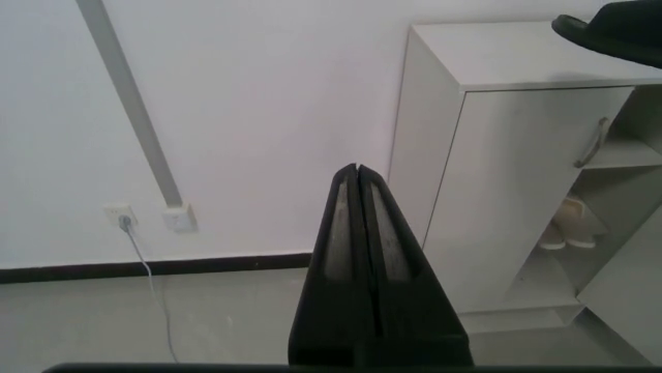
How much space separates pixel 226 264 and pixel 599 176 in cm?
104.4

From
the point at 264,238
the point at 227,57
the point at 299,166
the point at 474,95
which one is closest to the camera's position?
the point at 474,95

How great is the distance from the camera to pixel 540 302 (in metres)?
0.888

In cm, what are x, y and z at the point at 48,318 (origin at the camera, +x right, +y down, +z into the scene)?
(-82.8, 37.6, 98.8)

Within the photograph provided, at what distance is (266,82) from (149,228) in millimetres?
559

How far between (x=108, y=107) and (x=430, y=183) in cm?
66.7

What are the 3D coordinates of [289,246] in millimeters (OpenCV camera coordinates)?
(-126, 170, 1041)

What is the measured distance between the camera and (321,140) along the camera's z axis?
79.5 cm

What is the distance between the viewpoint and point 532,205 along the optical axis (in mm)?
595

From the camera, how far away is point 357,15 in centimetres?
62.4

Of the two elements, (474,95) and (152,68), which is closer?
(474,95)

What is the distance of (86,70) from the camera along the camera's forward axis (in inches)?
25.70

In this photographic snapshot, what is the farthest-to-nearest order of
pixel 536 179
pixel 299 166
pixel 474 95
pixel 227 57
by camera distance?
pixel 299 166 → pixel 227 57 → pixel 536 179 → pixel 474 95

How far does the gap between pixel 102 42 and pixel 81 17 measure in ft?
0.159

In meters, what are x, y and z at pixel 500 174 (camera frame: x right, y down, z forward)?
(0.267, -0.025, 0.532)

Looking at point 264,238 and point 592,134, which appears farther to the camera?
point 264,238

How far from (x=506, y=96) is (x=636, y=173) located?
20.47 inches

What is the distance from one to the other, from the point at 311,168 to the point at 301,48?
0.292m

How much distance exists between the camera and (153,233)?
964mm

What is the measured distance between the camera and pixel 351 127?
777 mm

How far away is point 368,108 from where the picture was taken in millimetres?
748

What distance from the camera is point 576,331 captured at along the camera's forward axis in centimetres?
97.5

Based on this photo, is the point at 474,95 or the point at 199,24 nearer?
the point at 474,95
